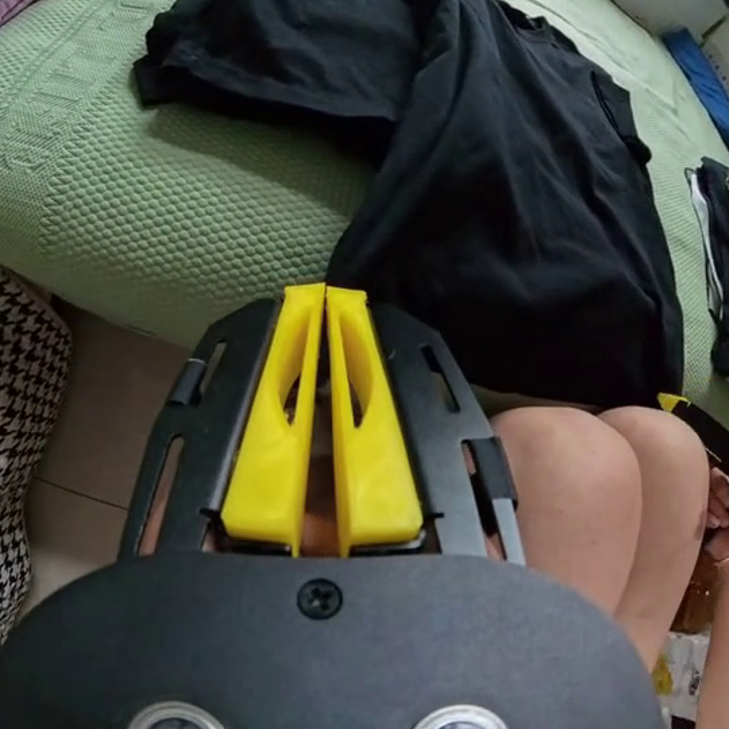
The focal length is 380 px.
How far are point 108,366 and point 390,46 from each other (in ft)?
2.522

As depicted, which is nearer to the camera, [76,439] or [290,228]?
[290,228]

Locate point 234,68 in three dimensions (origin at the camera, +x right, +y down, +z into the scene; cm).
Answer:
(-10.7, -24.9, 24.3)

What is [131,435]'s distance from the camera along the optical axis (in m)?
0.689

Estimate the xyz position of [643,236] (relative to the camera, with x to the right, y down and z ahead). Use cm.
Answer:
(43.6, -17.8, 47.5)

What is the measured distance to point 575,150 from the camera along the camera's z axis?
430 mm

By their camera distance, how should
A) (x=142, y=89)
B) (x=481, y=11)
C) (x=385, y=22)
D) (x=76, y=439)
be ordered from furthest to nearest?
(x=76, y=439) > (x=481, y=11) > (x=385, y=22) > (x=142, y=89)

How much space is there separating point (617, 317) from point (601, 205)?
163 mm

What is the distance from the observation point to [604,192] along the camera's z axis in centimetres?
45.8

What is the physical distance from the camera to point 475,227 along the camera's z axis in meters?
0.331

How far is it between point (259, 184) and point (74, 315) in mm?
649

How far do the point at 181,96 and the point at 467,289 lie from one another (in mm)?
311

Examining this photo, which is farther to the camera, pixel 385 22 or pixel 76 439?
pixel 76 439

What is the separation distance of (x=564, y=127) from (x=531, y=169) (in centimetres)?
15.0

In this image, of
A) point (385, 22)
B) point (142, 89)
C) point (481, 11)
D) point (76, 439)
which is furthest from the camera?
point (76, 439)

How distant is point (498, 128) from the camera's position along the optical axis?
0.338m

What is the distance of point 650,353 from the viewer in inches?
17.04

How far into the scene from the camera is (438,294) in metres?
0.322

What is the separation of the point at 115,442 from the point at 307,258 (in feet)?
2.125

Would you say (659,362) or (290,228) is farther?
(659,362)

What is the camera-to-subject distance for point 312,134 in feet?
1.000

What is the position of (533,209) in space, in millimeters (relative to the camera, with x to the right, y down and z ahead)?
(189, -162, 368)

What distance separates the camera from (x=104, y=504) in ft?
2.118
